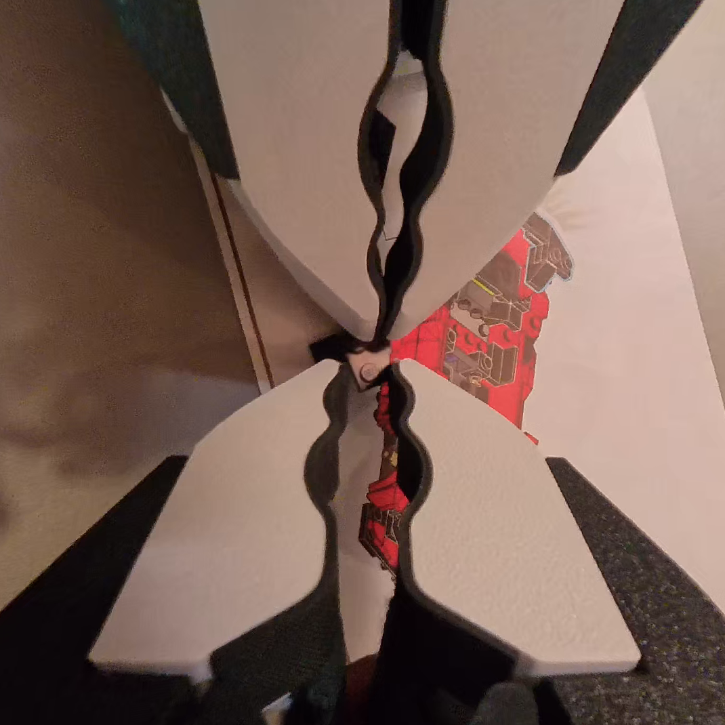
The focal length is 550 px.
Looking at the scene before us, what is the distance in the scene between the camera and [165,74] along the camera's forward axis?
3.31 inches

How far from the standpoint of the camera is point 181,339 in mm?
157

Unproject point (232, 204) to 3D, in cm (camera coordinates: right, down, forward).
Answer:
(-3.6, -4.3, 15.8)

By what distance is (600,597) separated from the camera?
0.225 feet

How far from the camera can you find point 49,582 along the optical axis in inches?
2.78

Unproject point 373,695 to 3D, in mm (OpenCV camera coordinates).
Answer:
(3, 97, 150)

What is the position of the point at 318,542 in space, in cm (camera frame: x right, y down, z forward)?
(-0.6, 2.6, 7.7)

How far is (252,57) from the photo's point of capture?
0.083m

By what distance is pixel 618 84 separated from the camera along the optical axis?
3.54 inches

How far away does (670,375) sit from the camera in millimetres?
154

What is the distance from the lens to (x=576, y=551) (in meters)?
0.075

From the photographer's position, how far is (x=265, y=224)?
0.104m
